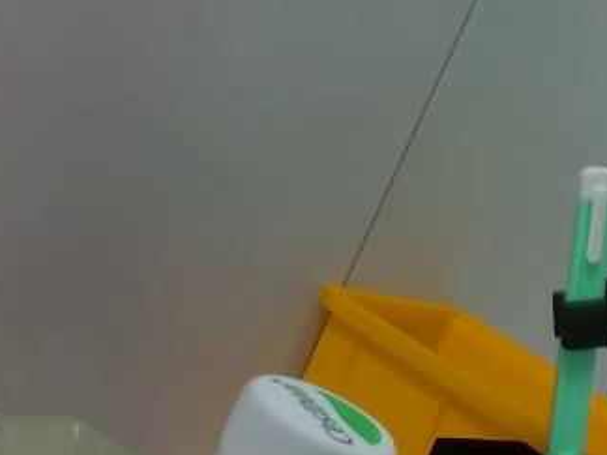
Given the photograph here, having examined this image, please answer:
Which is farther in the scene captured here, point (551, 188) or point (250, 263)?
point (551, 188)

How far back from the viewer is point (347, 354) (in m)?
0.61

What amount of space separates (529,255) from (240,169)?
293 mm

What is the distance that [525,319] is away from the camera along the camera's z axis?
31.75 inches

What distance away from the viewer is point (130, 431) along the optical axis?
57.0cm

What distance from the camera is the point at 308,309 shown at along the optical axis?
0.62 meters

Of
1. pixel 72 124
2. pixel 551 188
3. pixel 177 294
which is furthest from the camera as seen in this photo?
pixel 551 188

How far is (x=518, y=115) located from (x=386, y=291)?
135mm

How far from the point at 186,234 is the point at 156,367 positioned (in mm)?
71

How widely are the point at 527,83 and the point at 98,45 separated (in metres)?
0.31

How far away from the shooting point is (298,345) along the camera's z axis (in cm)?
63.3

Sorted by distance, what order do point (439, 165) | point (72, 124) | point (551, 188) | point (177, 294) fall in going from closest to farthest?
point (72, 124) < point (177, 294) < point (439, 165) < point (551, 188)

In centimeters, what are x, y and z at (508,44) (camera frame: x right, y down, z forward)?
(11.8, -10.6, 65.0)

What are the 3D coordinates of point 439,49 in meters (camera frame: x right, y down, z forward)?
(0.073, -0.096, 0.609)

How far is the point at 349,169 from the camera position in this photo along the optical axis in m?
0.60

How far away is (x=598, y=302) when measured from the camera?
48.2 centimetres

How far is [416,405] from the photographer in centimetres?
58.0

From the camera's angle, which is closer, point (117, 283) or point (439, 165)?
point (117, 283)

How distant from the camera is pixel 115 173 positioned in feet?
1.63

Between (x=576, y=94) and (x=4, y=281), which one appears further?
(x=576, y=94)

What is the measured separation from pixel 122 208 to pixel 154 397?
114 millimetres

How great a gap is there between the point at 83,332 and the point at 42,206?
72mm

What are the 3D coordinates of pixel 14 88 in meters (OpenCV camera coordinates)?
(-0.111, -0.054, 0.445)
